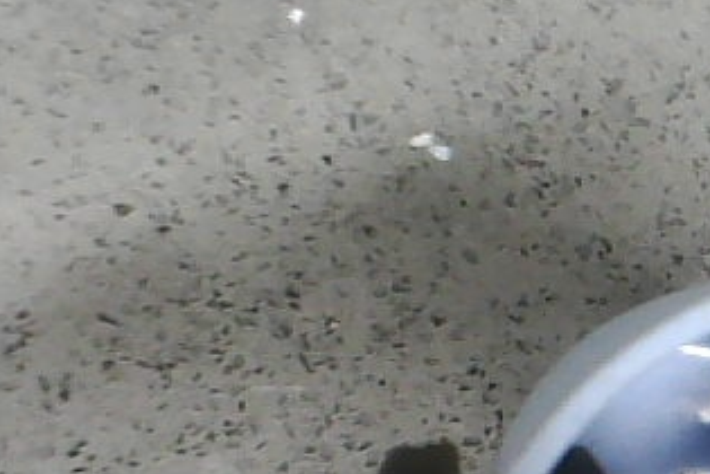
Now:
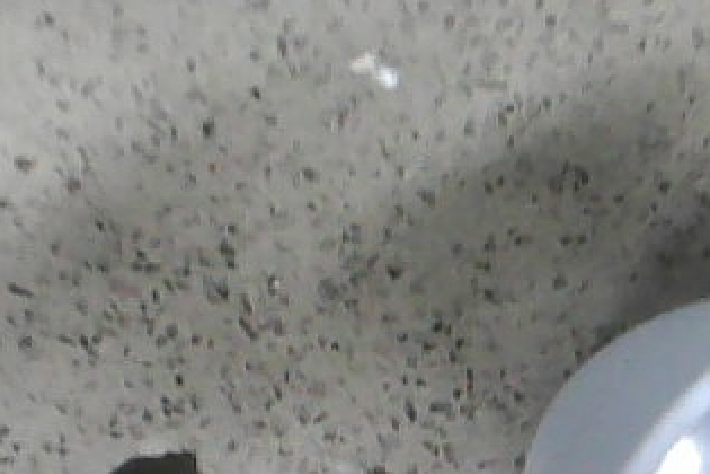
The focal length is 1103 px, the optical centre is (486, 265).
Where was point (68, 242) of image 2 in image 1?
[154, 279]
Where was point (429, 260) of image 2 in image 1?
[469, 312]
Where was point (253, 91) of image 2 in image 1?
[325, 158]
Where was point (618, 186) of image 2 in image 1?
[638, 256]
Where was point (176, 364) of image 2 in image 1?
[240, 391]
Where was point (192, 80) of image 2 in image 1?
[274, 146]
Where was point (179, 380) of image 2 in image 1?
[241, 405]
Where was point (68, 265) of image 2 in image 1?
[152, 298]
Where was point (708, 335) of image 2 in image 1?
moved
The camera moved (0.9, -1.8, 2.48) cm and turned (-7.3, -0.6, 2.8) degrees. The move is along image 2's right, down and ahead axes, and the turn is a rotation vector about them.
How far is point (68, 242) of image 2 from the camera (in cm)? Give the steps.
Match in image 1: (154, 279)
Lens distortion: small
With the camera's turn undone = (154, 279) rotated by (7.3, 0.6, -2.8) degrees = (162, 154)
Shift in x = 162 − 68 = 94 px
Pixels from centre = 162 − 486 = -324 px
Depth = (focal length × move right − pixels from centre × move ahead) / shift = (1103 × 0.9 − (-324) × 2.48) / 94 = (992.7 − (-803.52)) / 94 = 1796.22 / 94 = 19.1 cm
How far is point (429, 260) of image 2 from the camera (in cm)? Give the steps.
Match in image 1: (469, 312)
Lens distortion: small
With the camera's turn undone = (469, 312) rotated by (7.3, 0.6, -2.8) degrees = (479, 172)
Shift in y = 172 − 260 = -88 px
Pixels from centre = 172 − 265 = -93 px
Depth = (focal length × move down − pixels from centre × move ahead) / shift = (1103 × (-1.8) − (-93) × 2.48) / (-88) = (-1985.4 − (-230.64)) / (-88) = -1754.76 / (-88) = 19.9 cm
